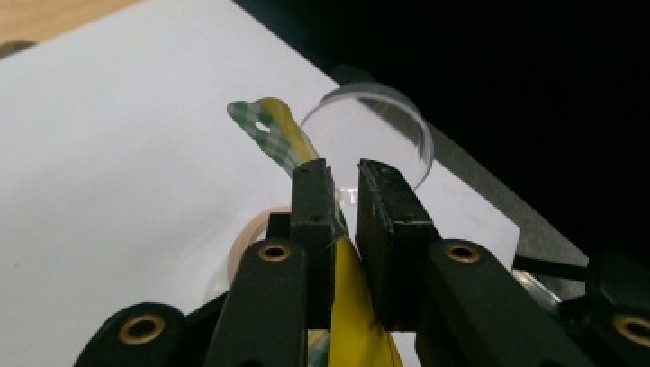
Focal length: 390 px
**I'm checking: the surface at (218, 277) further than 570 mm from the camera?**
No.

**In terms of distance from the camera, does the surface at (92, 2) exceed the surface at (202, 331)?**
Yes.

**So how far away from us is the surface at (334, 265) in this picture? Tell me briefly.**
Approximately 86 mm.

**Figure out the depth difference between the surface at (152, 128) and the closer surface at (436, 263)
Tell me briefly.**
My estimate is 268 mm.

